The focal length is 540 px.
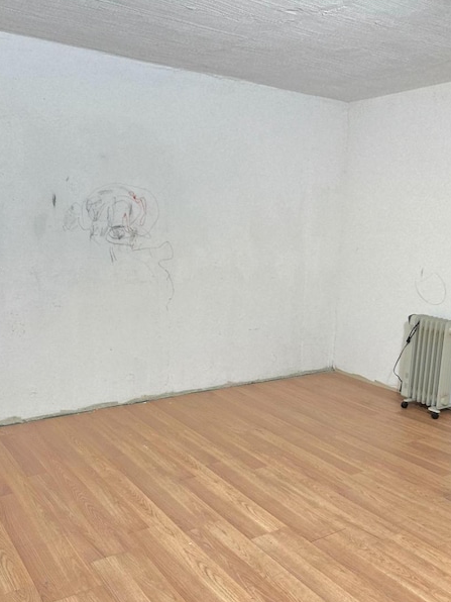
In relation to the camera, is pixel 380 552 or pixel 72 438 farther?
pixel 72 438

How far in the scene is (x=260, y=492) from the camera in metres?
2.86

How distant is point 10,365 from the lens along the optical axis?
368cm

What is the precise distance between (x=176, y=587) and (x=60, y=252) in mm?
2418

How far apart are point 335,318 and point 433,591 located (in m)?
3.30

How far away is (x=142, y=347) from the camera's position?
420 cm

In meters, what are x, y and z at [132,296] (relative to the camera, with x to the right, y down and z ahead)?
(-0.70, -0.03, 4.09)

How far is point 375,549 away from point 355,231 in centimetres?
319

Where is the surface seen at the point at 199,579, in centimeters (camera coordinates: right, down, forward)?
(-11, 113, 214)

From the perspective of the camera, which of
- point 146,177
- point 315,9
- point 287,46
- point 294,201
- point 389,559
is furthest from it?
point 294,201

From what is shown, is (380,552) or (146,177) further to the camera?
(146,177)

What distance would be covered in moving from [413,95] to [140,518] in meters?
3.76

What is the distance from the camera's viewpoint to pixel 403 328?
15.0 ft

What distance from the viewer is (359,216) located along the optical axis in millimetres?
4931

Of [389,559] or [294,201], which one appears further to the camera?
[294,201]

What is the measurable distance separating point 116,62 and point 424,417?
3.39 metres

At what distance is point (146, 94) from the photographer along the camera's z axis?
13.0 ft

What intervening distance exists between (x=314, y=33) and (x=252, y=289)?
6.94ft

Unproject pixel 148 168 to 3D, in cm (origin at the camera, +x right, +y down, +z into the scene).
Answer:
(-56, -97, 404)

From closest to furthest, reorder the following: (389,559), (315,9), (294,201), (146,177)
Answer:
(389,559) → (315,9) → (146,177) → (294,201)

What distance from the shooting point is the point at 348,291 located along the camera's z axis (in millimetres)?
5080

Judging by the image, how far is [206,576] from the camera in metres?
2.16

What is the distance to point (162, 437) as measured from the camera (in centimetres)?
356
